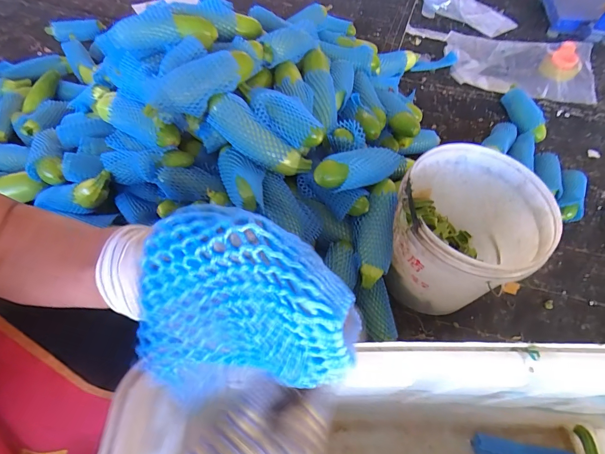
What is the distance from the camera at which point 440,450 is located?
56.4cm

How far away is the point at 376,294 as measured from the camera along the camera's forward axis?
652 millimetres

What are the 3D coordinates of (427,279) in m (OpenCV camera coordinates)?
(0.223, 0.094, 0.592)

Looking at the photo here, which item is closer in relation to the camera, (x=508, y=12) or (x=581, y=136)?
(x=581, y=136)

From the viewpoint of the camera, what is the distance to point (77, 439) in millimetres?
342

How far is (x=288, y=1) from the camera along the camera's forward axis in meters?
1.439

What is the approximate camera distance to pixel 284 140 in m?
0.605

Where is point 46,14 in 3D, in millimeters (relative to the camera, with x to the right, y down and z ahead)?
(-1007, -834, 1305)

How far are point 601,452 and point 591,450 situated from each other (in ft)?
0.050

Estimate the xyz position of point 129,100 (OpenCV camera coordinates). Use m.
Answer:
(-0.346, -0.253, 0.665)

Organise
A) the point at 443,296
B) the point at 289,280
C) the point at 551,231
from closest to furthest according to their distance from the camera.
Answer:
the point at 289,280 < the point at 551,231 < the point at 443,296

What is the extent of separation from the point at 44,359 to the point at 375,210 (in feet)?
1.709

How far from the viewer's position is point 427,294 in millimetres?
629

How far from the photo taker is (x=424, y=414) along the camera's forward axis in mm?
588

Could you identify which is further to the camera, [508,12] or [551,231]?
[508,12]

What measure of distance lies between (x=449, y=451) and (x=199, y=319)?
1.939ft

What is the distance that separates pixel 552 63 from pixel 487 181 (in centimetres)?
87.0

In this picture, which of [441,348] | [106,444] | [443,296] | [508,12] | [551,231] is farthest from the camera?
[508,12]

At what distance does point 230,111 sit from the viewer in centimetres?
58.2

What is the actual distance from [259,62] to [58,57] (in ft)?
2.915

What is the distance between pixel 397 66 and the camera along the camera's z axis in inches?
41.16

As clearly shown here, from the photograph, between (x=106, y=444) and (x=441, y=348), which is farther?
(x=441, y=348)

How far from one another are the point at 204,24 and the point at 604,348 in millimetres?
802
